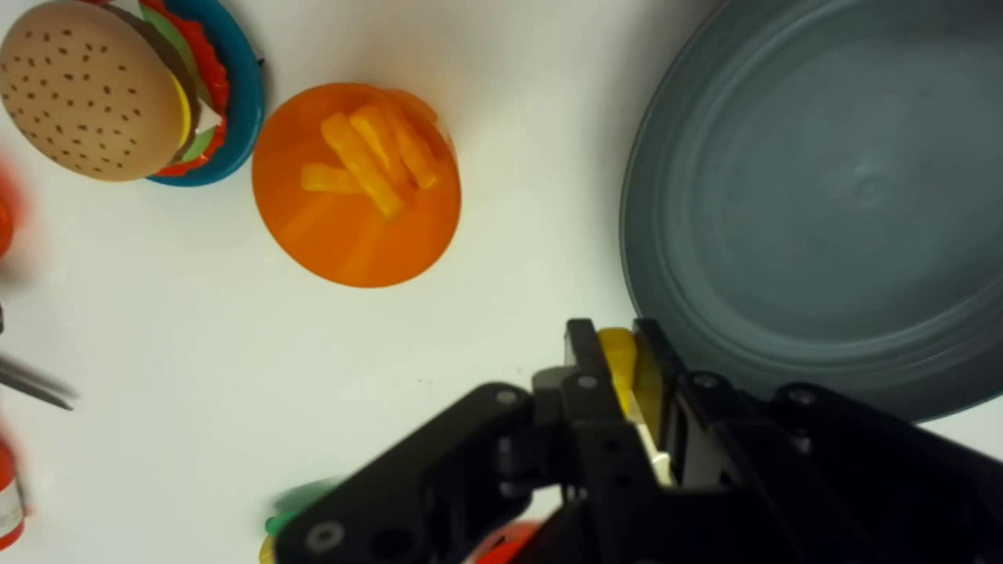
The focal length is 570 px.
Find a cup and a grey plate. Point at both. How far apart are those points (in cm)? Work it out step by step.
Cup: at (313, 243), depth ≈ 23.7 cm
Grey plate: at (815, 187), depth ≈ 28.8 cm
Difference in the image plane ≈ 23.6 cm
Depth difference = 28.8 - 23.7 = 5.1 cm
Straight-line distance = √(difference in the image plane² + depth difference²) = √(23.6² + 5.1²) = 24.1 cm
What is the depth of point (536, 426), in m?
0.120
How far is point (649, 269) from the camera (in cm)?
29.3
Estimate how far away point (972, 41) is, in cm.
25.3
